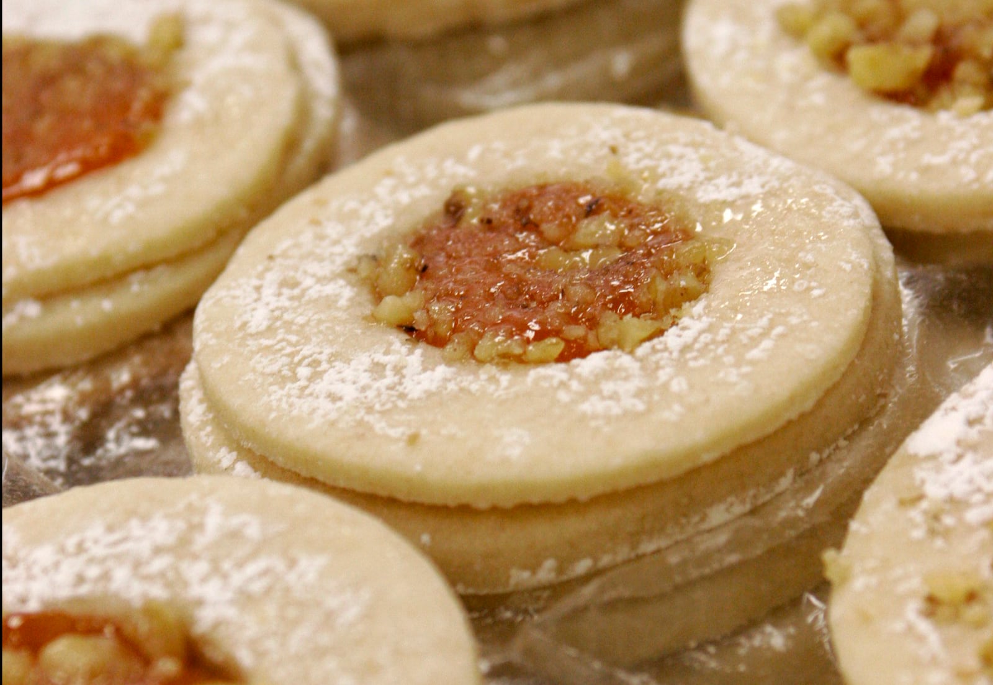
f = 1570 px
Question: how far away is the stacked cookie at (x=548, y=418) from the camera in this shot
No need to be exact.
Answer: 13 cm

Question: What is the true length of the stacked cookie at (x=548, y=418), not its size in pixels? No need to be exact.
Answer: 6 cm

